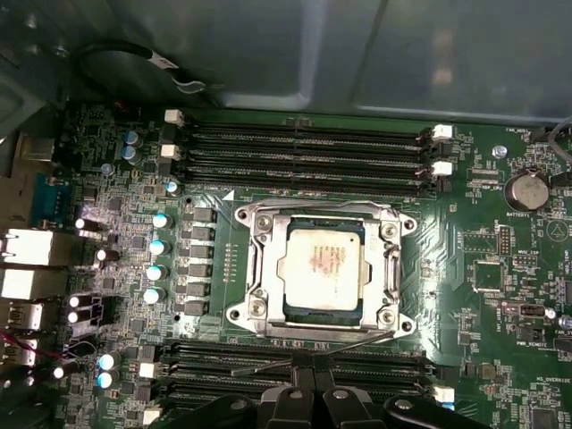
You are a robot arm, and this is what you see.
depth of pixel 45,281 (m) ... 0.180
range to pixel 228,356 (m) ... 0.190
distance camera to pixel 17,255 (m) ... 0.171
